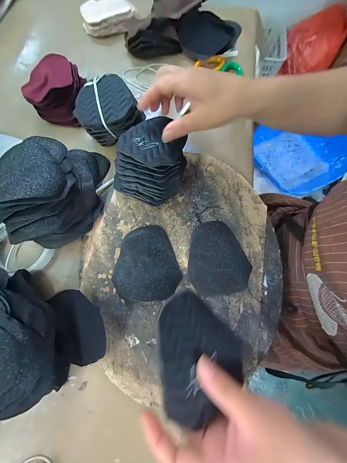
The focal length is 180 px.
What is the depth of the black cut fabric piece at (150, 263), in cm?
25.1
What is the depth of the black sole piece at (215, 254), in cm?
25.9
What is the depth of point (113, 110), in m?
0.274
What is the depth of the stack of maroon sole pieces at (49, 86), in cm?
33.3
